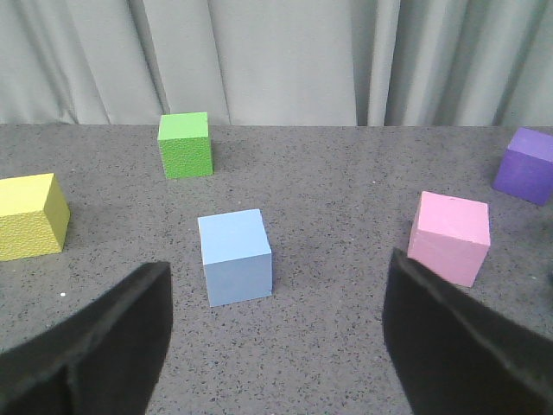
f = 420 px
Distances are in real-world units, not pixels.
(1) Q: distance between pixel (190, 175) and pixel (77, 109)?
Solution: Just about 23.8 centimetres.
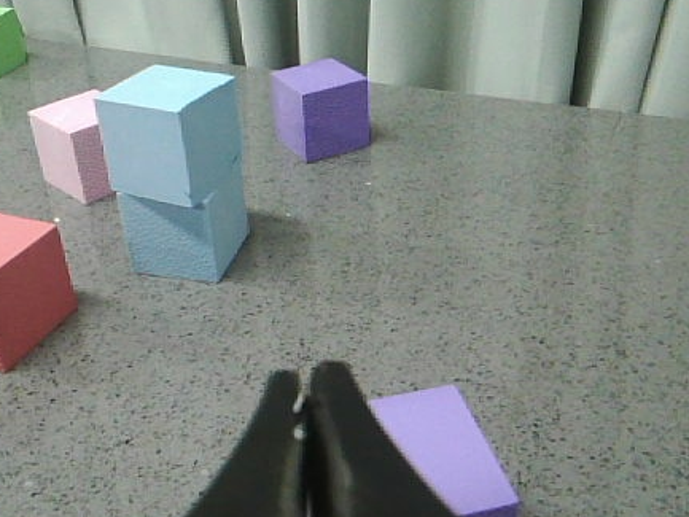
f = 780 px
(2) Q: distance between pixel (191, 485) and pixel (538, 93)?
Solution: Just about 49.8 centimetres.
